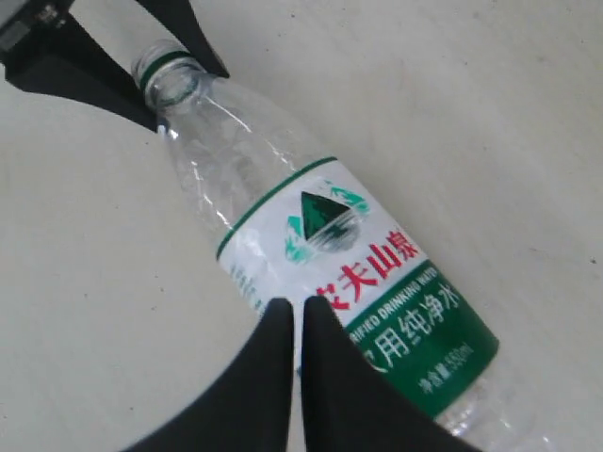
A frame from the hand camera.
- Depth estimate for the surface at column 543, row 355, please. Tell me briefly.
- The estimated depth of the surface at column 543, row 355 from the camera is 191 millimetres.
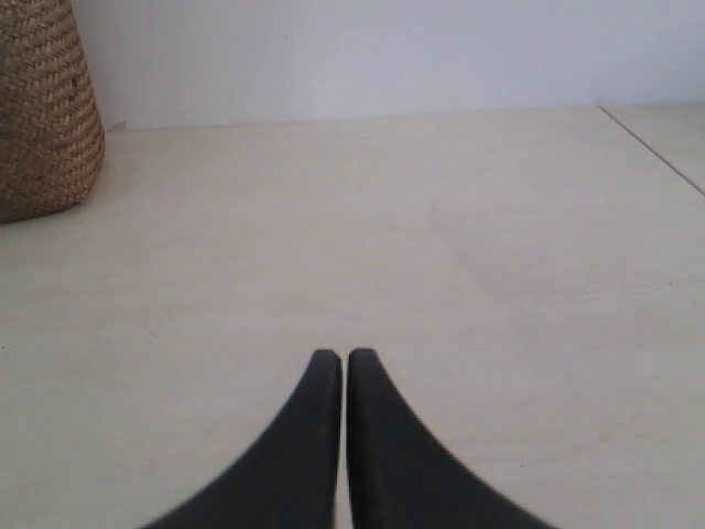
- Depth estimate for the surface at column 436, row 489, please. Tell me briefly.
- The estimated depth of the surface at column 436, row 489 from the camera is 67 millimetres.
